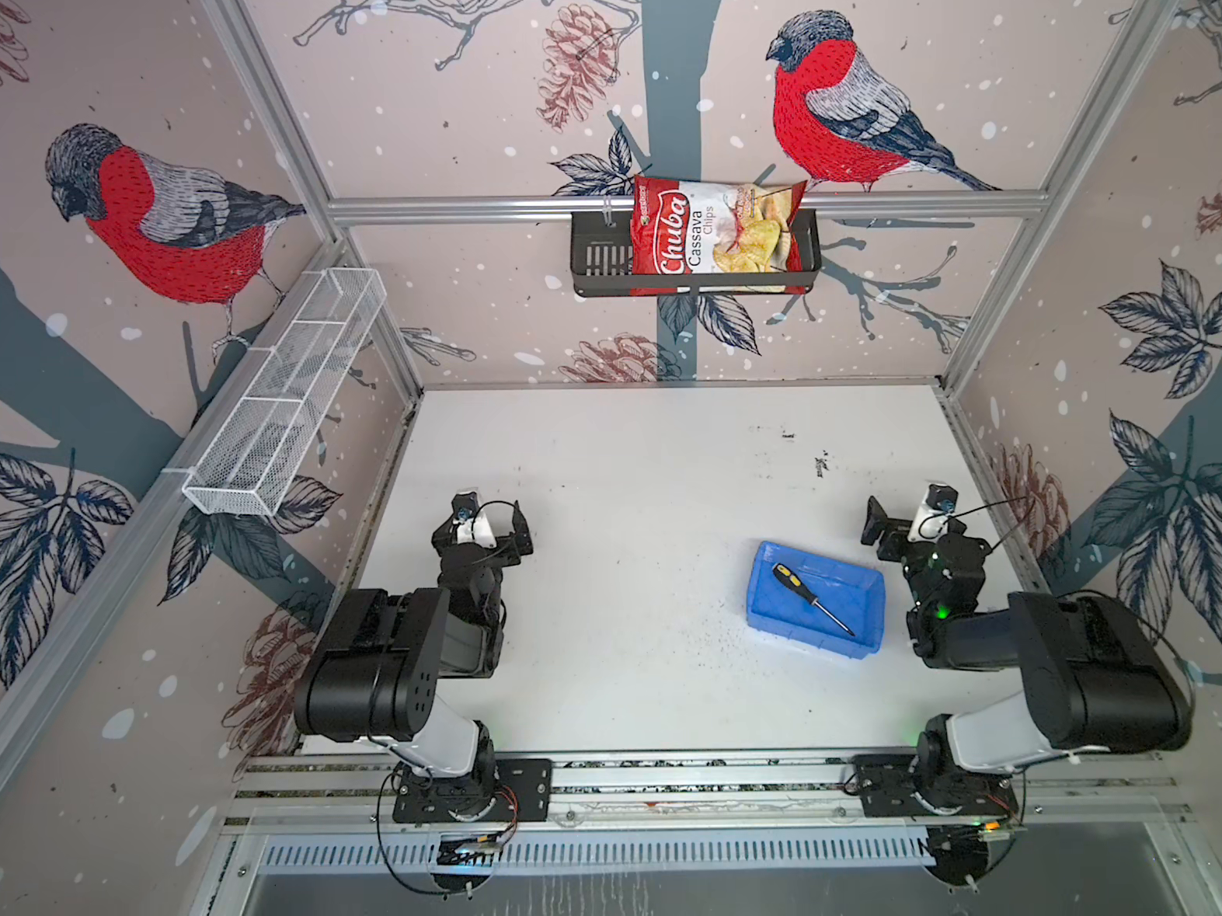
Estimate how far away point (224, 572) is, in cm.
74.9
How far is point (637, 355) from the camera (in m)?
1.225
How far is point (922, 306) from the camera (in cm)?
113.6
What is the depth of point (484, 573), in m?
0.715
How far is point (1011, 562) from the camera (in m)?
0.967
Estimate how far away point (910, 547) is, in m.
0.817
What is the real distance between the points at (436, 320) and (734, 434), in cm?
64.9
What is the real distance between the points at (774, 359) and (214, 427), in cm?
97.4
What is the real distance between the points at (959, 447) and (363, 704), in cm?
110.9
